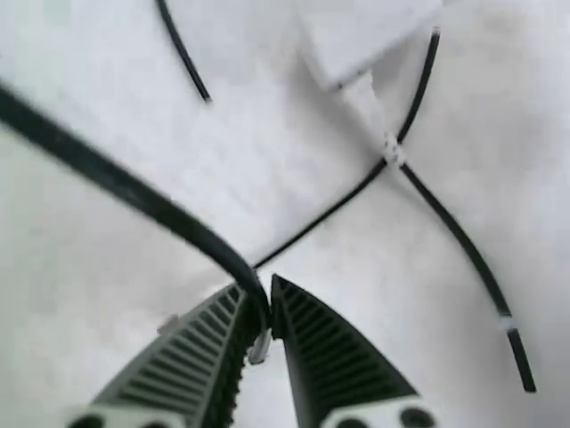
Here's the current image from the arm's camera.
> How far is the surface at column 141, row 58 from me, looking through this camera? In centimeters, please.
17.0cm
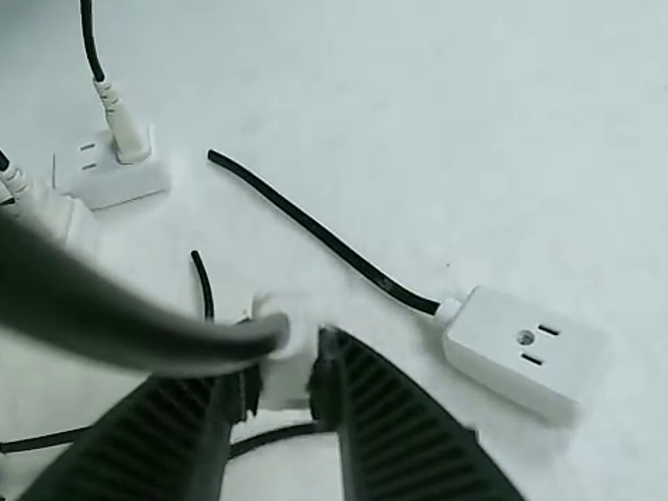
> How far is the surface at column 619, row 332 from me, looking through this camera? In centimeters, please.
22.9cm
